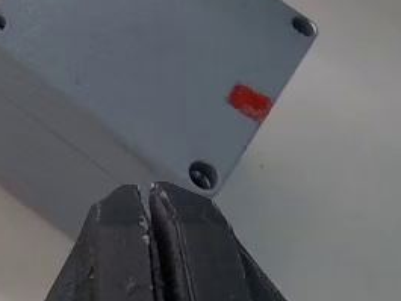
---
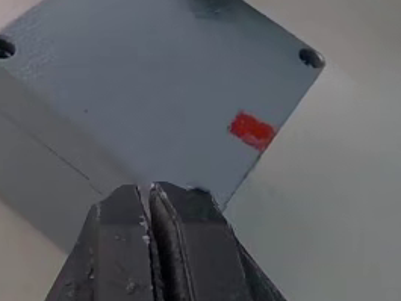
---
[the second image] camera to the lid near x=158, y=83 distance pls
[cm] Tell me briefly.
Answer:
Roughly 15.4 centimetres.
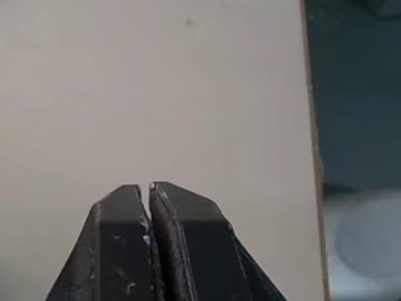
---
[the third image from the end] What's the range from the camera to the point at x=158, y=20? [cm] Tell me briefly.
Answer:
About 15.7 centimetres.
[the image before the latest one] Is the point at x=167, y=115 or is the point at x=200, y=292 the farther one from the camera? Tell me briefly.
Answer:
Probably the point at x=167, y=115.
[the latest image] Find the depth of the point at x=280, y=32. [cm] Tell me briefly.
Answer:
Depth: 29.5 centimetres.
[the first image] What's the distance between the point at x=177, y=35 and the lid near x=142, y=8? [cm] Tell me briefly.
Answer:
Looks like 1.2 centimetres.
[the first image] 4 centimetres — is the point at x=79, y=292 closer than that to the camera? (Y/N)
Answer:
N
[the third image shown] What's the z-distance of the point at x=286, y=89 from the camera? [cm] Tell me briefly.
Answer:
I'd say 27.3 centimetres.
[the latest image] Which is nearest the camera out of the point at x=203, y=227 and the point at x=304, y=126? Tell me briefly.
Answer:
The point at x=203, y=227 is closer.
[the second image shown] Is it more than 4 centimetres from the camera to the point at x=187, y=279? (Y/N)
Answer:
Y
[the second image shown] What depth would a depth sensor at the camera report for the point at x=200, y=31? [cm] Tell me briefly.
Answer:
Depth: 16.9 centimetres.
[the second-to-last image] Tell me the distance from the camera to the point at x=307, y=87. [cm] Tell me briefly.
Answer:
Roughly 17.3 centimetres from the viewpoint.
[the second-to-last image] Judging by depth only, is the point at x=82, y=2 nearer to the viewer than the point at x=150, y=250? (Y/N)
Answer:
N
